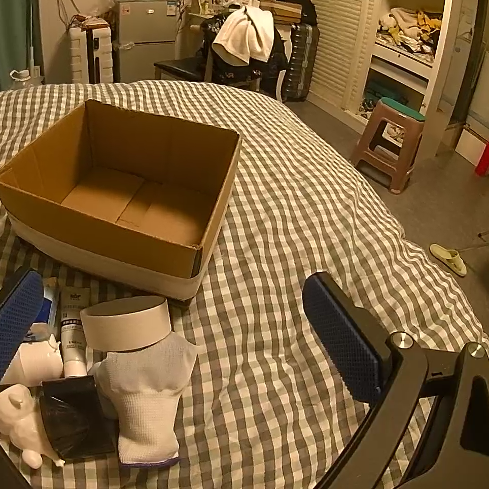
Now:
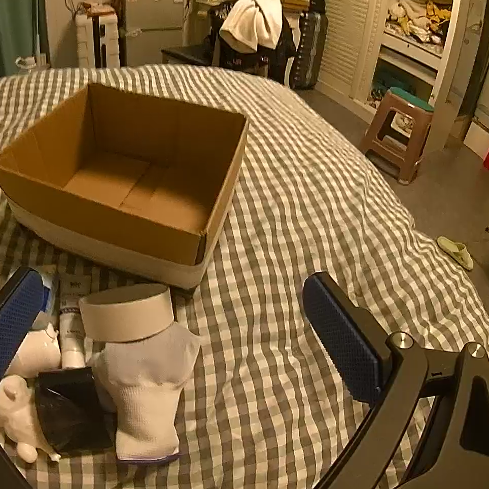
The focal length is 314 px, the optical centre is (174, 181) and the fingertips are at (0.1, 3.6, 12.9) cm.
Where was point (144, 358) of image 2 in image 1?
[144, 367]
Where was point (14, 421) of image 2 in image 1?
[20, 428]
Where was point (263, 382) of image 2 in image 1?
[258, 388]
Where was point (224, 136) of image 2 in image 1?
[217, 152]
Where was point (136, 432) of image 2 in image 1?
[137, 437]
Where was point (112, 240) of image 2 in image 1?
[111, 254]
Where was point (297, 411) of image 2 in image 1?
[291, 415]
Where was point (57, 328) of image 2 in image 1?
[59, 339]
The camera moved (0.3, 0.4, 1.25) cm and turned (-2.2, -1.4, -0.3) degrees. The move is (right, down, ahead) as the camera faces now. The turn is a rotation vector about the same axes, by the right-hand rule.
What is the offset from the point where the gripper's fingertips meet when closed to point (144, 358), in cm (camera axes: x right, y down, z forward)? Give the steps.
Same point in image 1: (144, 367)
Lens distortion: too large to triangulate
Depth by eye ≈ 20.0 cm
Right of the camera ≈ -2.2 cm
Down from the camera ≈ 12.9 cm
Offset = (right, down, depth) - fingertips = (-2.2, 12.9, 20.0) - (0.1, 3.6, 12.9) = (-2.3, 9.3, 7.1) cm
Between the fingers? no
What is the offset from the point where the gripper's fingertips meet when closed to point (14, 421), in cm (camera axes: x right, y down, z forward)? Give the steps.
Same point in image 1: (20, 428)
Lens distortion: noticeable, but triangulation still works here
With the camera's turn undone = (20, 428) rotated by (2.2, 1.4, 0.3) degrees = (32, 406)
Parallax in x = 32 - 14 = 18 px
Pixels from centre = 32 - 174 = -142 px
Depth = (focal length × move right - pixels from centre × move ahead) / parallax = (314 × 0.3 - (-142) × 1.25) / 18 = (94.2 - (-177.5)) / 18 = 271.7 / 18 = 15.1 cm
Right of the camera ≈ -11.3 cm
Down from the camera ≈ 17.1 cm
Offset = (right, down, depth) - fingertips = (-11.3, 17.1, 15.1) - (0.1, 3.6, 12.9) = (-11.4, 13.5, 2.2) cm
Between the fingers? no
